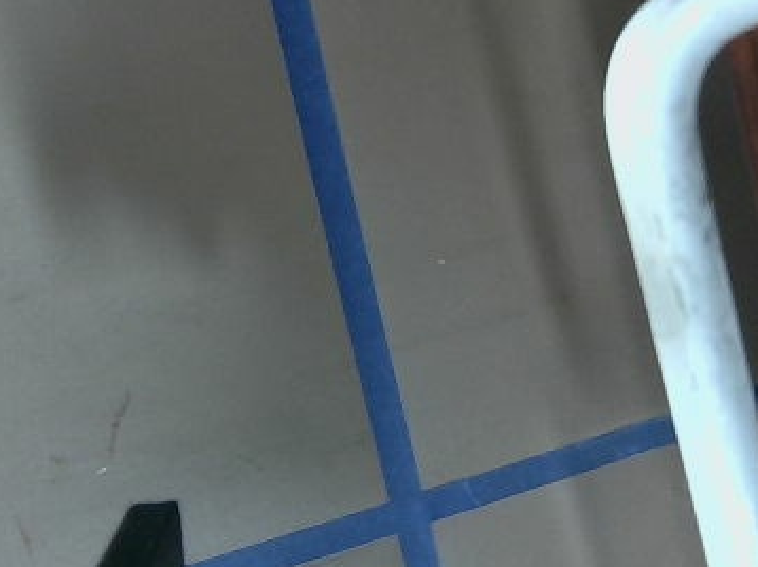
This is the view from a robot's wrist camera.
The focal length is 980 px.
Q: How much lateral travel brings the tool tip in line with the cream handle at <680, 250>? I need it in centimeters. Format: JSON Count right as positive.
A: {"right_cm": 3.0}
